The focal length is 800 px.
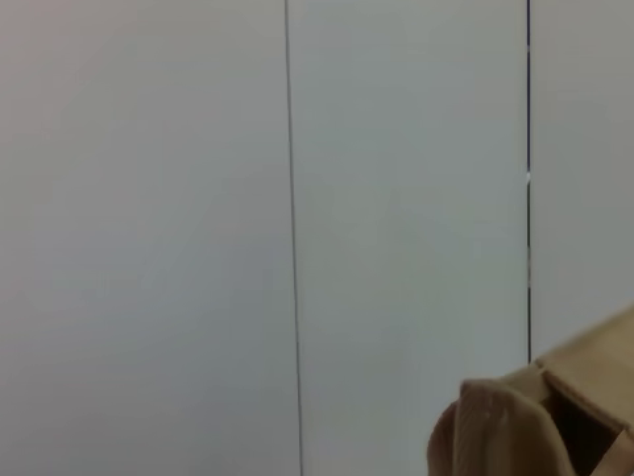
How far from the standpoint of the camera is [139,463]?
1.570 ft

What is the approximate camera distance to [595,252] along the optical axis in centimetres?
83.4

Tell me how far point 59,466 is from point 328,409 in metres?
0.24

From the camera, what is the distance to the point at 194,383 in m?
0.51

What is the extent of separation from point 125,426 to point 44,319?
0.09 meters

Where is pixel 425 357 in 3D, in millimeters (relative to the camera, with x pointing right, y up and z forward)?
(98, -109, 729)

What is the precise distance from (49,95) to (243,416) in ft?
0.81

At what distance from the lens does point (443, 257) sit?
0.75m

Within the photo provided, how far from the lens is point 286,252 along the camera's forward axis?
57.7cm

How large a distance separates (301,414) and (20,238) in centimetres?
26.5

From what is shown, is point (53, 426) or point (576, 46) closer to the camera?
point (53, 426)

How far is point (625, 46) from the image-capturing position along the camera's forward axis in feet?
2.61

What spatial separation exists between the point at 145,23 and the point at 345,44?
191 millimetres

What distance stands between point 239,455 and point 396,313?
206 mm

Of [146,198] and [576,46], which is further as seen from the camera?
[576,46]

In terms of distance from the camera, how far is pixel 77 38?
0.44m

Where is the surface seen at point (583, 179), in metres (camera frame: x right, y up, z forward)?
(0.270, 0.059, 0.832)

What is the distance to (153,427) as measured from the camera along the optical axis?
1.595 feet

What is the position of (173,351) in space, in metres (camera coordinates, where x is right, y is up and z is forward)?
(-0.090, -0.071, 0.496)

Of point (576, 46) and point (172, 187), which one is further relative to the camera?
point (576, 46)

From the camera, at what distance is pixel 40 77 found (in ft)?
1.39
